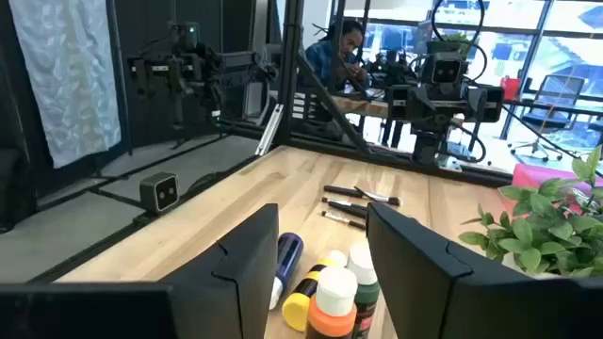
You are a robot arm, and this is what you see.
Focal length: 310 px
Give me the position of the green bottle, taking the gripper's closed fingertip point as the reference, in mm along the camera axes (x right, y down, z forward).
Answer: (35, 52, 122)
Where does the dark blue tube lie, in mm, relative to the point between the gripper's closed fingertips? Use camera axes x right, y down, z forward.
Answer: (-21, 66, 252)
